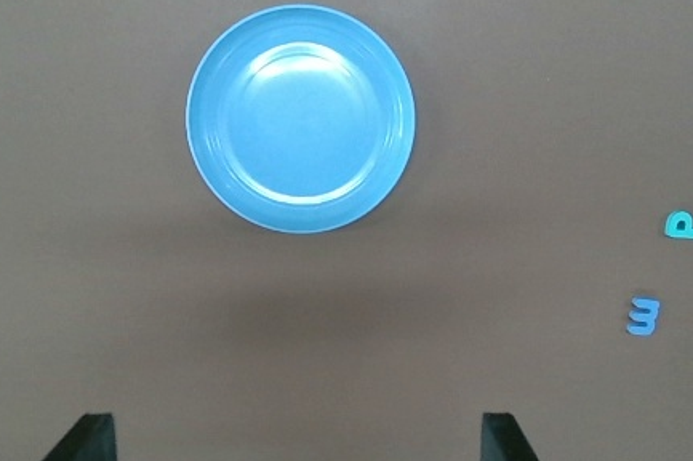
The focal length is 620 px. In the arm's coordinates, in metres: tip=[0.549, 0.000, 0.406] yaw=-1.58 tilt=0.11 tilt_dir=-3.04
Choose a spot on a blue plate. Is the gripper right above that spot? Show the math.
Blue plate: at (300, 117)
Where the gripper would land: (322, 173)
Offset right in the picture: about -0.018 m
Offset up in the picture: about 0.050 m
Picture right, in the arm's axes = (cos(yaw), sin(yaw)) = (cos(-1.58), sin(-1.58)) = (-0.009, -1.000)
Picture up, in the arm's axes = (-sin(yaw), cos(yaw)) = (1.000, -0.009)
Move = offset right * picture right + offset up * picture up = -0.018 * (-0.009, -1.000) + 0.050 * (1.000, -0.009) = (0.050, 0.018) m
Goal = tip + move = (0.549, 0.000) + (0.050, 0.018) = (0.599, 0.018) m
Length of the move = sqrt(0.050^2 + 0.018^2) = 0.053 m
Lined up (within 0.02 m)? 0.053 >= 0.02, so no
